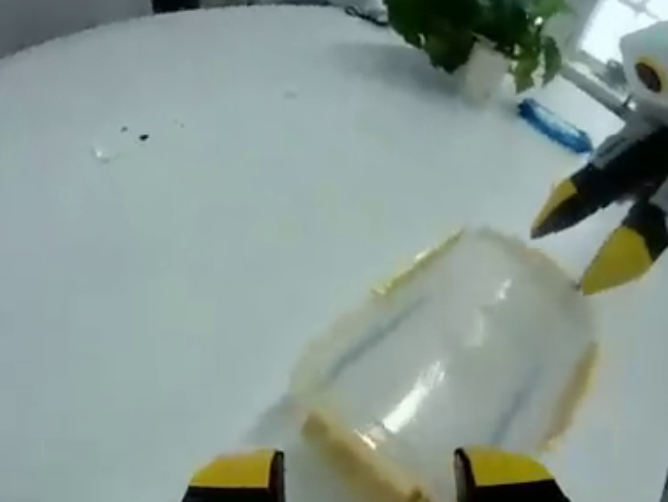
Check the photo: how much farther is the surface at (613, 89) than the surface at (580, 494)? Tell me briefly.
That's about 251 centimeters.

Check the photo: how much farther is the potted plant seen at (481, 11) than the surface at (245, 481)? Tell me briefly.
That's about 40 centimeters.

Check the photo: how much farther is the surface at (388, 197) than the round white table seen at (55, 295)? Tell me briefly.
That's about 15 centimeters.

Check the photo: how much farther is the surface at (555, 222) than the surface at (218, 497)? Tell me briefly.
That's about 16 centimeters.

